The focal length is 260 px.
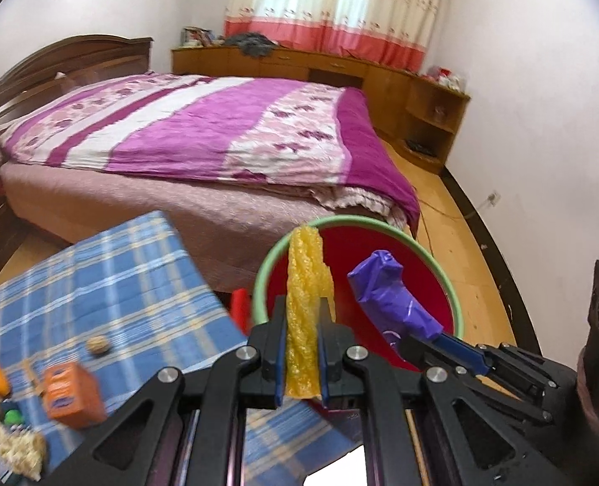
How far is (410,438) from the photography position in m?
0.04

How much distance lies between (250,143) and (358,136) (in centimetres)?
39.1

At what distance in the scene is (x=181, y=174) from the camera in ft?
1.94

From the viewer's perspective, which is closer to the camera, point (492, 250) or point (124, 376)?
point (124, 376)

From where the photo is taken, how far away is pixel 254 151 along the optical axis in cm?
59.1

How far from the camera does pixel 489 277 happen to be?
1158mm

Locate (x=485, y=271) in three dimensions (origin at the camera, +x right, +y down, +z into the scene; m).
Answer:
(1.067, 0.172, 1.189)

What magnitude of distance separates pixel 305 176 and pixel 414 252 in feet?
1.06

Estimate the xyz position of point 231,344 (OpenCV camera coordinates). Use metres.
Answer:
(-0.066, 0.099, 0.231)

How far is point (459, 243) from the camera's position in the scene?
1.35 m

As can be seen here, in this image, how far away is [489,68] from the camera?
1183 millimetres

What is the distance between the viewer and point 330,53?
2183mm

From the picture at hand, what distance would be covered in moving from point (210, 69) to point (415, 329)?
10.440 feet

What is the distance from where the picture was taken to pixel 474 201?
4.883 ft

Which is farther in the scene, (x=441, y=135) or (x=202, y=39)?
(x=202, y=39)

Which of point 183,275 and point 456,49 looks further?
point 456,49

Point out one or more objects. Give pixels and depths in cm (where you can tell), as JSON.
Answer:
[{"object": "blue plaid cloth", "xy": [99, 288], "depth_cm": 24.1}, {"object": "orange box", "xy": [72, 395]}, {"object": "purple floral cover", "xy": [208, 129]}, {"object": "yellow bumpy foam sheet", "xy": [306, 296], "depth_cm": 11.1}, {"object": "purple wrapper", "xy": [388, 292], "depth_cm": 15.1}]

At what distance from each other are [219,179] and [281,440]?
0.55 m
